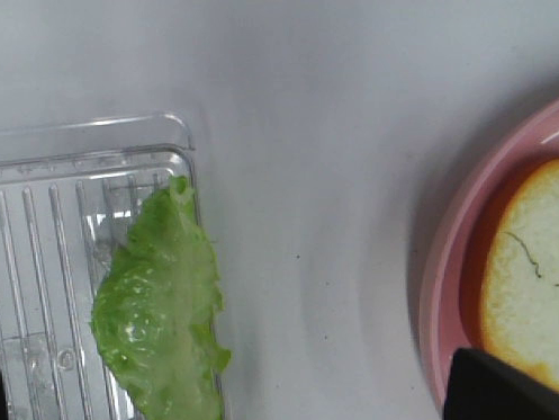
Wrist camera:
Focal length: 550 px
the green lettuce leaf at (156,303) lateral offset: 1 inch left
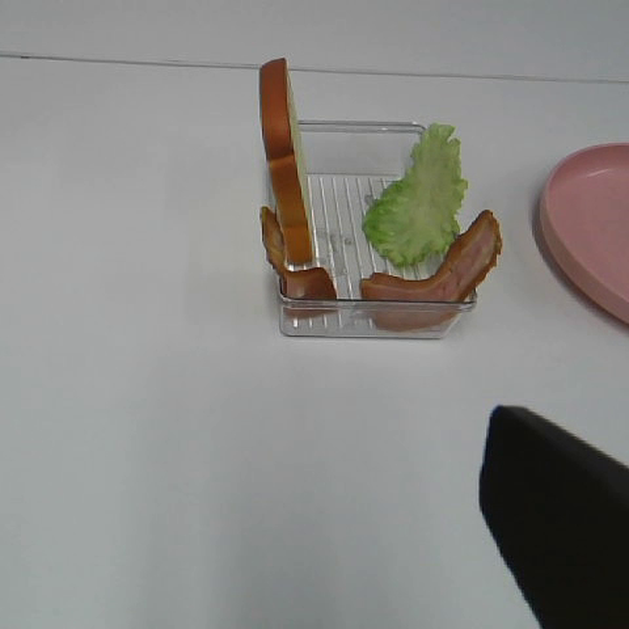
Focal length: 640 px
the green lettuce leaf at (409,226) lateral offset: 6 inches right
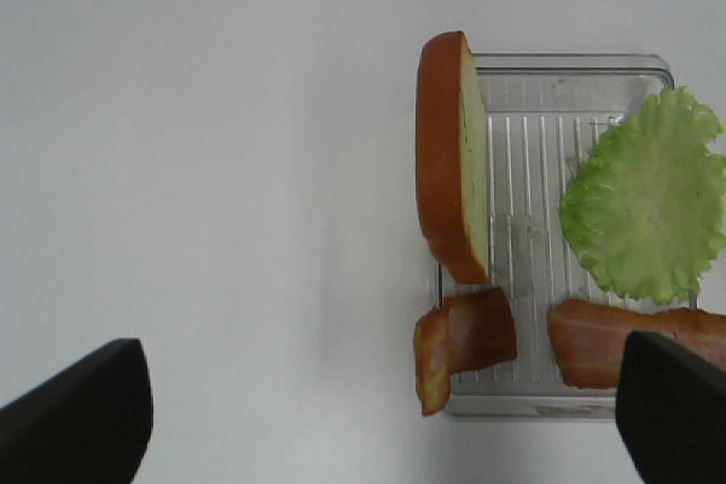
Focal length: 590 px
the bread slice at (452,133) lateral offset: 1 inch right
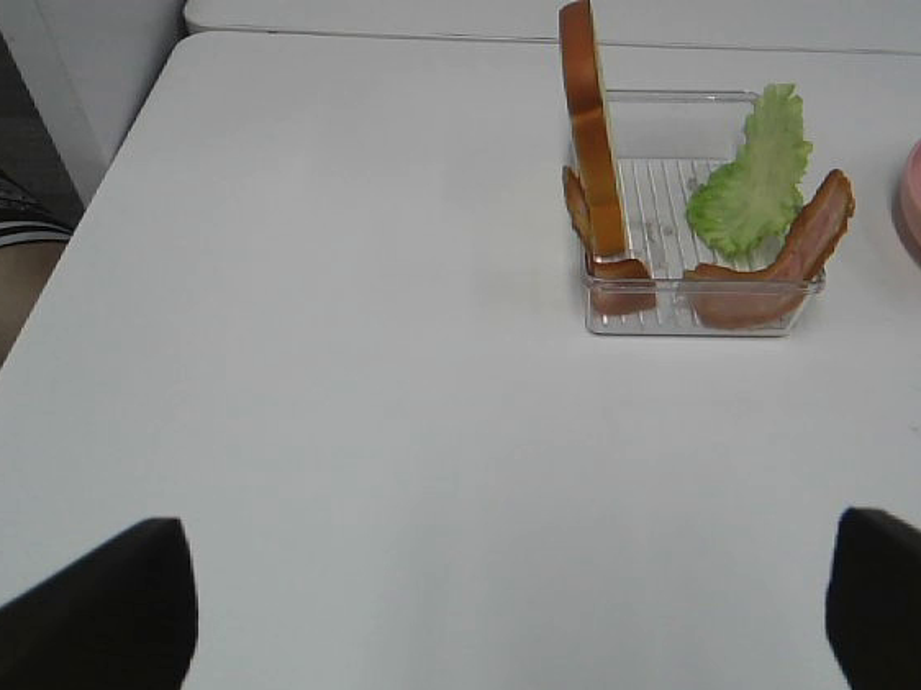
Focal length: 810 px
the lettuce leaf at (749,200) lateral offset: 6 inches right
